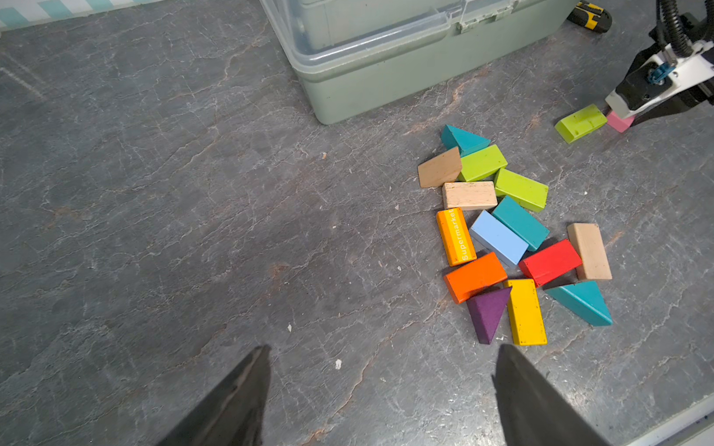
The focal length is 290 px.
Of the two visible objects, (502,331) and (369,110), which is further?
(369,110)

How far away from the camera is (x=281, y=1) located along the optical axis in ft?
0.862

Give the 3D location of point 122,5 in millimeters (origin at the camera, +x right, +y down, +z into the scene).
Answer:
(-371, -327, 481)

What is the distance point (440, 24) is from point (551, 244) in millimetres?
262

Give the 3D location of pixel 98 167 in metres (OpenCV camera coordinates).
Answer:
(-0.310, -0.064, 0.380)

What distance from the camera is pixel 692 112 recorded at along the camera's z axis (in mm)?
372

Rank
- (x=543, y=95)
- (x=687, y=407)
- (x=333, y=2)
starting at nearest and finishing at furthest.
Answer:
(x=333, y=2), (x=687, y=407), (x=543, y=95)

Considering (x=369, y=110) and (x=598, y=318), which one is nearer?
(x=598, y=318)

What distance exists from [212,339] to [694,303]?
515 mm

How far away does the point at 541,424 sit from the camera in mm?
70

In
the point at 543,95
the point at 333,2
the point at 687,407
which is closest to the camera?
the point at 333,2

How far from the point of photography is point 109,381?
308 mm

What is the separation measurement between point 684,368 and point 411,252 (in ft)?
0.972

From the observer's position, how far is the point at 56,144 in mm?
393

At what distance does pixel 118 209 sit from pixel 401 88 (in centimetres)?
36.0

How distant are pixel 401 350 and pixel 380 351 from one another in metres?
0.020

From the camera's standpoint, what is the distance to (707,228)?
32.1 centimetres

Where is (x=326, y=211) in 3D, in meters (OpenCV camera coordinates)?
(-0.034, -0.014, 0.350)

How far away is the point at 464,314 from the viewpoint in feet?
1.007

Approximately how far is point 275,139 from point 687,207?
52.6 centimetres

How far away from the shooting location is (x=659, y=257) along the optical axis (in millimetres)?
314

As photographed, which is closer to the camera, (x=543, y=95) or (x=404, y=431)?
(x=404, y=431)

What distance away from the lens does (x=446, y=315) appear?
308 mm
